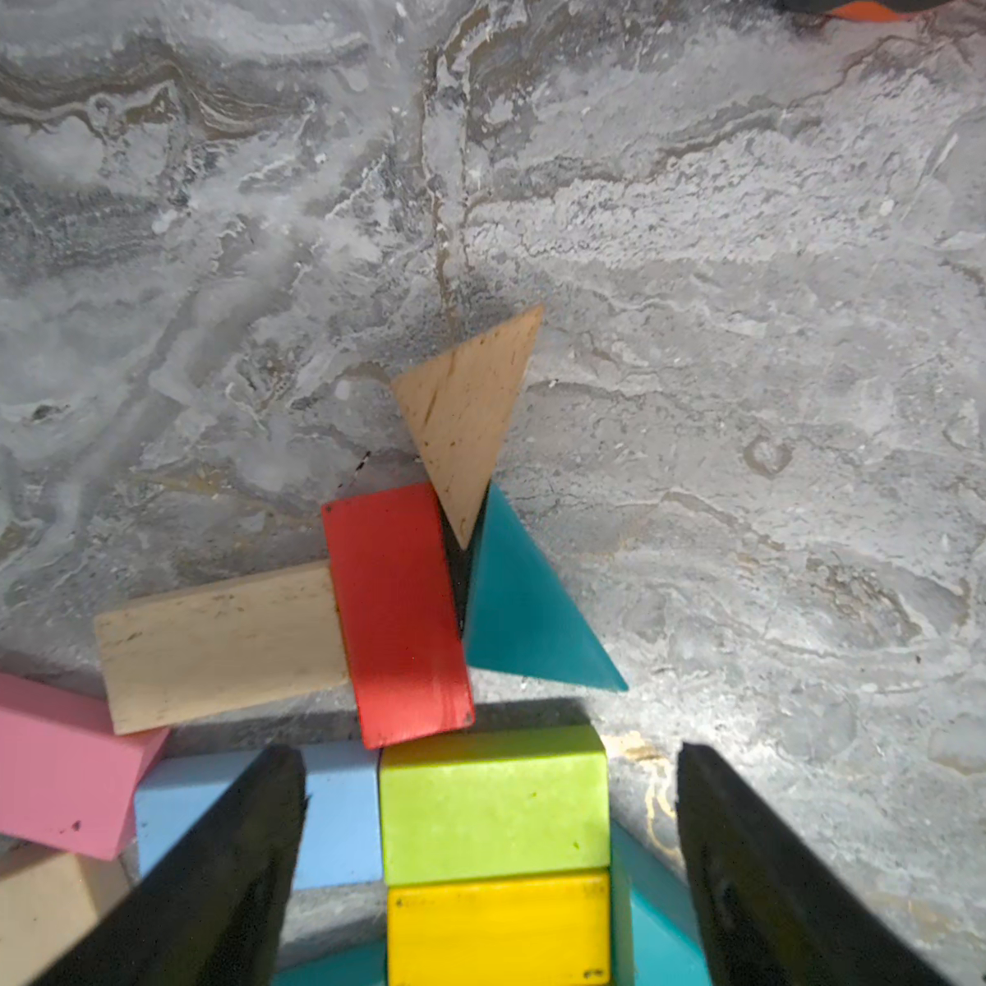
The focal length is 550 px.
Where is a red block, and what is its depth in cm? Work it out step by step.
Position in the image: (385, 528)
Endpoints: (377, 493), (418, 737)
Size in the image = sqrt((418 - 377)^2 + (737 - 493)^2) = 247 px
Real size: about 6.1 cm
Distance from the camera = focal length * real size / size in the image = 550 * 6.1 / 247 = 13.6 cm
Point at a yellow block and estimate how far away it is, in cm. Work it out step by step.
Position in the image: (522, 929)
Endpoints: (388, 927), (609, 927)
Size in the image = 609 - 388 = 221 px
Real size: about 6.0 cm
Distance from the camera = focal length * real size / size in the image = 550 * 6.0 / 221 = 14.9 cm
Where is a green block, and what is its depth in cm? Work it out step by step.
Position in the image: (495, 803)
Endpoints: (381, 812), (607, 798)
Size in the image = sqrt((607 - 381)^2 + (812 - 798)^2) = 226 px
Real size: about 6.0 cm
Distance from the camera = focal length * real size / size in the image = 550 * 6.0 / 226 = 14.6 cm
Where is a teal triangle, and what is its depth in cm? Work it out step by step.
Position in the image: (528, 634)
Endpoints: (464, 648), (562, 585)
Size in the image = sqrt((562 - 464)^2 + (648 - 585)^2) = 117 px
Real size: about 2.8 cm
Distance from the camera = focal length * real size / size in the image = 550 * 2.8 / 117 = 13.2 cm
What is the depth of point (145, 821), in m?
0.140
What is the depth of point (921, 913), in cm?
16.9
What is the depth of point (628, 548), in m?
0.161
